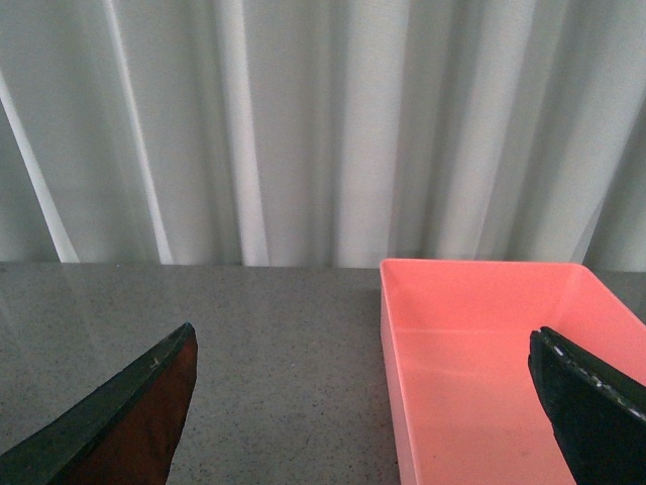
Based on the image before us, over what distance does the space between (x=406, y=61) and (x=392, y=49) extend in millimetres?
25

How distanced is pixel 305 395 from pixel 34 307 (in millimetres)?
429

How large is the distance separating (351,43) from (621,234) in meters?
0.52

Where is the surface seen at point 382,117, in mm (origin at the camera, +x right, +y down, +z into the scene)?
(81, -179, 553)

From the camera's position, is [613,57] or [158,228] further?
[158,228]

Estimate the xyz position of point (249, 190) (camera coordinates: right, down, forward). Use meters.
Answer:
(-0.111, -0.086, 0.610)

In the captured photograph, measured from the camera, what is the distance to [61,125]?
576 mm

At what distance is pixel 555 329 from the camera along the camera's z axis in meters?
0.52

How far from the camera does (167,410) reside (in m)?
0.09

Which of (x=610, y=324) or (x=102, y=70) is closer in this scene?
(x=610, y=324)

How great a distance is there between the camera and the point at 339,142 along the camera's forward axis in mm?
587

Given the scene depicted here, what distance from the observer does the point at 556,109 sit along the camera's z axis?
56.7 cm

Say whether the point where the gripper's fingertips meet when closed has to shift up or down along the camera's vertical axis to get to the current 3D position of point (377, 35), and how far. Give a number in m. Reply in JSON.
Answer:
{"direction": "up", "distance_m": 0.287}

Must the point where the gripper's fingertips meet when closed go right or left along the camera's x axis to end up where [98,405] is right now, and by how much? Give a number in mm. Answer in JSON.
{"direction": "left", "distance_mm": 48}

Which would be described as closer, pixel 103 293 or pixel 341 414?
pixel 341 414

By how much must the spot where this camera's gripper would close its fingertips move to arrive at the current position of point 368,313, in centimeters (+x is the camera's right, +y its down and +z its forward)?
(5.7, 7.2, 47.2)

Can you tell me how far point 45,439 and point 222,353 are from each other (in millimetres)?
457

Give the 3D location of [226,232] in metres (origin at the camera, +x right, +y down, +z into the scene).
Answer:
(-0.165, -0.025, 0.688)

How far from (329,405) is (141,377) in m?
0.39

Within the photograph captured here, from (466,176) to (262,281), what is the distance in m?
0.35

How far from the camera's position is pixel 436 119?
1.903 ft

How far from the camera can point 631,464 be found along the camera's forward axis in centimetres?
7.0

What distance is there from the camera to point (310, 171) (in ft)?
2.01

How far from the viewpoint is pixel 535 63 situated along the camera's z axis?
0.52 metres

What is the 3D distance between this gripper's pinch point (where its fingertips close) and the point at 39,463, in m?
0.07

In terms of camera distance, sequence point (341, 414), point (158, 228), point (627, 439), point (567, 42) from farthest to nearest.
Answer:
point (158, 228), point (567, 42), point (341, 414), point (627, 439)

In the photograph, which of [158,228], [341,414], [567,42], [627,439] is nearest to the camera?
[627,439]
